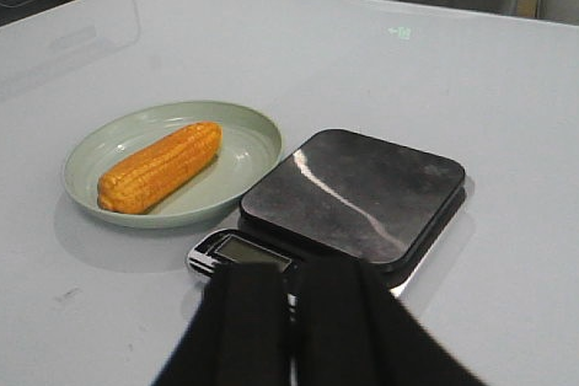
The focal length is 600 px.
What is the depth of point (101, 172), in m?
0.563
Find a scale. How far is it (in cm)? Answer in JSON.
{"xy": [353, 194], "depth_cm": 45.4}
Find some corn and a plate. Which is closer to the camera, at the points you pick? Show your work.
Corn: at (140, 180), depth ≈ 49.1 cm
Plate: at (250, 151), depth ≈ 57.4 cm
Depths: 49.1 < 57.4
Closer: corn
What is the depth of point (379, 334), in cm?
8.5
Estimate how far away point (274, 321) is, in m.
0.091
